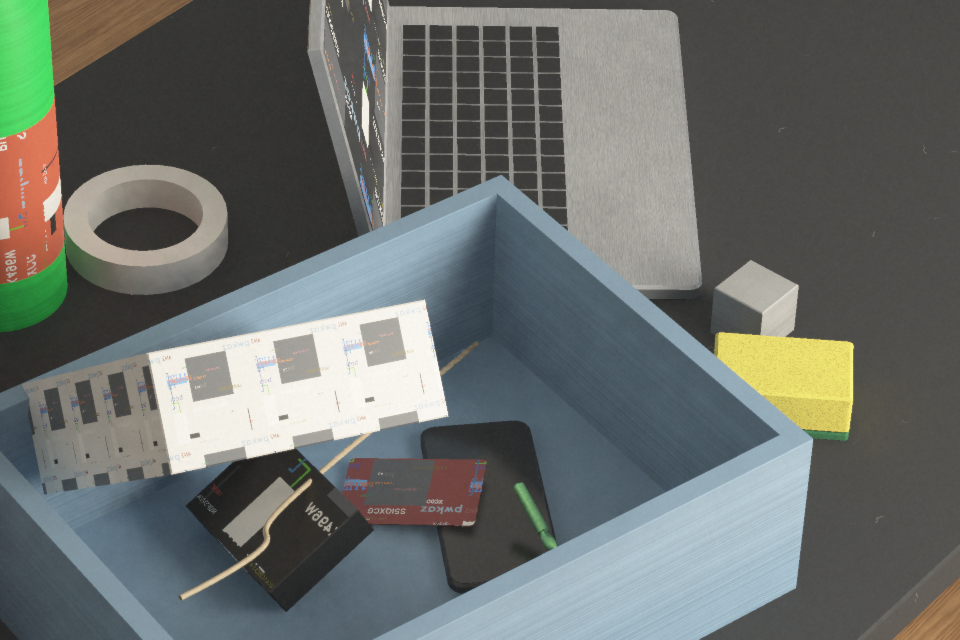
Query: For this image, determine the depth of the spot at [925, 502].
[A] 2.13 m
[B] 1.14 m
[C] 3.95 m
[D] 7.34 m
Result: [A]
Query: For this image, determine the depth of the card near [415, 490].
[A] 0.31 m
[B] 2.10 m
[C] 1.11 m
[D] 0.59 m
Result: [B]
Query: For this image, determine the depth of the sponge near [796, 378].
[A] 4.59 m
[B] 2.16 m
Result: [B]
Query: For this image, determine the depth of the spot at [648, 205].
[A] 3.99 m
[B] 2.32 m
Result: [B]
Query: For this image, determine the depth of the spot at [244, 330].
[A] 2.08 m
[B] 1.23 m
Result: [A]
Query: For this image, determine the depth of the spot at [422, 595].
[A] 0.65 m
[B] 1.40 m
[C] 2.05 m
[D] 0.95 m
Result: [C]
Query: From where this photo was taken, how far away is the spot at [277, 579]?
[A] 2.02 m
[B] 1.07 m
Result: [A]
Query: Quick check: how far is the card near [415, 490] from the spot at [244, 330]?
[A] 0.29 m
[B] 0.41 m
[C] 0.14 m
[D] 0.20 m
Result: [C]
